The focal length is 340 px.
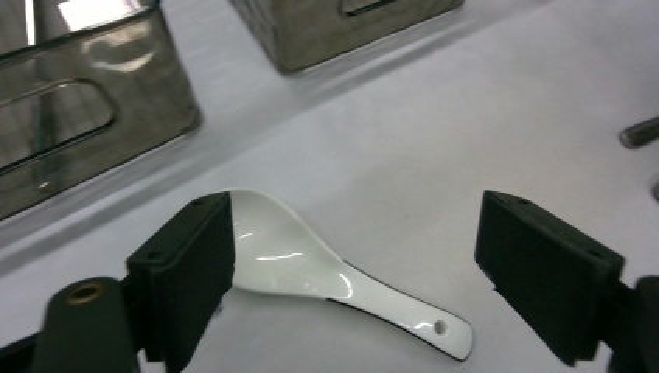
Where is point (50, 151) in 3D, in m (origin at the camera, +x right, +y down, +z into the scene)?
(-0.113, -0.014, 0.135)

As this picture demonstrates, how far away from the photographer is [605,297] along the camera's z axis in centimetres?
6.4

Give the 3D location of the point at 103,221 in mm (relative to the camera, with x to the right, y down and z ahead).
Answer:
(-107, 16, 158)

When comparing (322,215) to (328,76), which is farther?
(328,76)

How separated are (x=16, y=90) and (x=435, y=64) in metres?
0.207

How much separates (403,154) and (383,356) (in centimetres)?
10.3

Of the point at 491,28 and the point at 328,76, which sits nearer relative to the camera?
the point at 328,76

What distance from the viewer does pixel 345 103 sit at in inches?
7.81

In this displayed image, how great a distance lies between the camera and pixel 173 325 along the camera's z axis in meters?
0.065

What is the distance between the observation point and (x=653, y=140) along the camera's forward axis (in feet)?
0.687

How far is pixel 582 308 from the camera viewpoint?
67mm

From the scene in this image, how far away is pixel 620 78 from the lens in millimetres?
229

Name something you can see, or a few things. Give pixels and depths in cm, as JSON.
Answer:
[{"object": "white ceramic spoon", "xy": [327, 275], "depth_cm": 15.6}]

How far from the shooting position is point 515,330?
0.518ft

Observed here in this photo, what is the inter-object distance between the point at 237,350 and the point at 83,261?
0.080 meters

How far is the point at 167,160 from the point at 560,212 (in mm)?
213

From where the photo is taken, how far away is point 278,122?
0.189 meters

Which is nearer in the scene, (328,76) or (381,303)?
(381,303)
